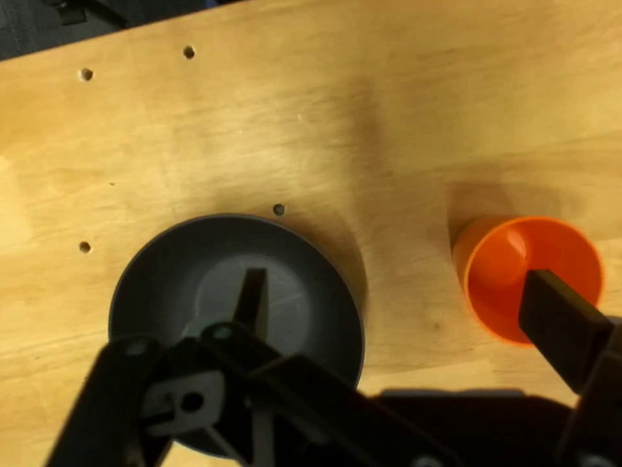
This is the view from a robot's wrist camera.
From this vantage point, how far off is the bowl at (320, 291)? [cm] 35.4 centimetres
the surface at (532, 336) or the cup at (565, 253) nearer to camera the surface at (532, 336)
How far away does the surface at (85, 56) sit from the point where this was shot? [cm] 35.9 centimetres
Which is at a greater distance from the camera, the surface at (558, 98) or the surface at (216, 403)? the surface at (558, 98)
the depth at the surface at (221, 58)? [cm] 35.1 centimetres
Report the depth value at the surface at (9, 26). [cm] 115.4 centimetres
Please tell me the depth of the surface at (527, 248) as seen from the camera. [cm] 34.9 centimetres
